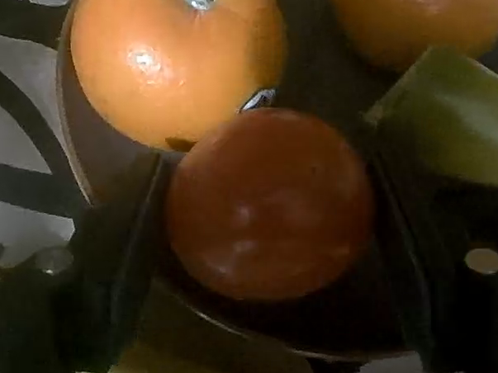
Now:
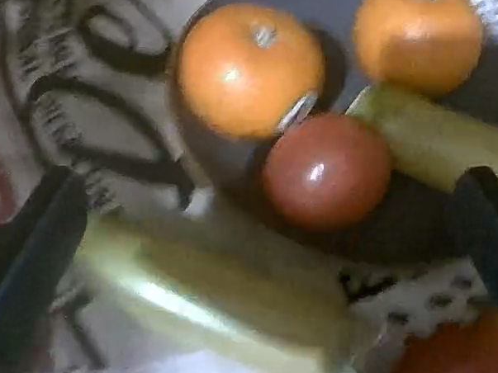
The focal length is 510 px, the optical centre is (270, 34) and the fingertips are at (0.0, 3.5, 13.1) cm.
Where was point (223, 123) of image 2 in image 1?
[134, 124]
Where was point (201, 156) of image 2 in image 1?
[100, 172]
